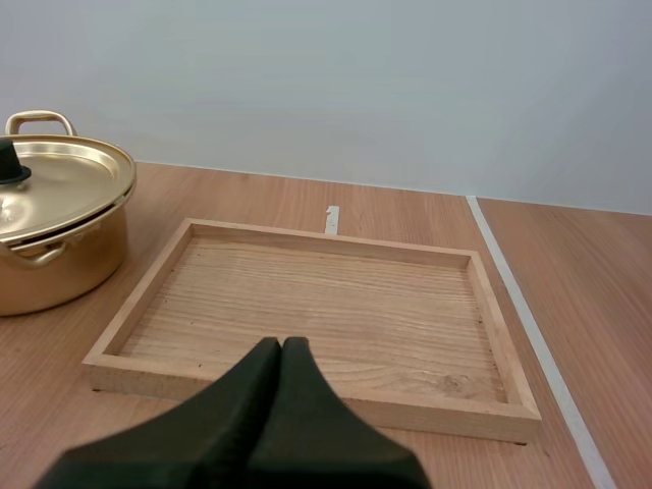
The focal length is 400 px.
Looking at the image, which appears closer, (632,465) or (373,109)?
(632,465)

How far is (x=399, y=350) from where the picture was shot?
0.269 meters

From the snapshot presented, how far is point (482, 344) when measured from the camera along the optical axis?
0.280 m

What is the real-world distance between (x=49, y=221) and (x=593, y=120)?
1.662 feet

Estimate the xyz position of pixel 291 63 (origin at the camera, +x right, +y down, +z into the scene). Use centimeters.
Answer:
(-3.8, -19.1, 40.6)

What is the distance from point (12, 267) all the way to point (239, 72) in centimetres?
28.5

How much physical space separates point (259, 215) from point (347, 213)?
3.72 inches

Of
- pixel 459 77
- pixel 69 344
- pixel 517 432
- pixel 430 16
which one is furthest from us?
pixel 459 77

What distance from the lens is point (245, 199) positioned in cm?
43.4

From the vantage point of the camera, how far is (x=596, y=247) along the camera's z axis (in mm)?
414

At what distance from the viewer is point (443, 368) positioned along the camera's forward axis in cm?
26.0

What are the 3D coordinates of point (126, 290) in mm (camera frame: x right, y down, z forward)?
(-157, 33, 305)

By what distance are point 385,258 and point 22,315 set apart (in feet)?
0.915

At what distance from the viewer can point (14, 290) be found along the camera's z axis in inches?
10.09

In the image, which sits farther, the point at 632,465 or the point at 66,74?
the point at 66,74

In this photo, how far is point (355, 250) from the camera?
347mm

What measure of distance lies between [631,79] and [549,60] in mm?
87

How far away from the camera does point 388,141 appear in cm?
45.0

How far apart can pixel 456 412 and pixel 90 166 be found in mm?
326

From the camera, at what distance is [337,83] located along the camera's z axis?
0.415 metres

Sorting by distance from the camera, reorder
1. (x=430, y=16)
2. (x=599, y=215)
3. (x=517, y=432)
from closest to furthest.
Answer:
1. (x=517, y=432)
2. (x=430, y=16)
3. (x=599, y=215)

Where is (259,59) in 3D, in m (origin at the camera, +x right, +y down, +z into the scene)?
(-0.072, -0.196, 0.406)
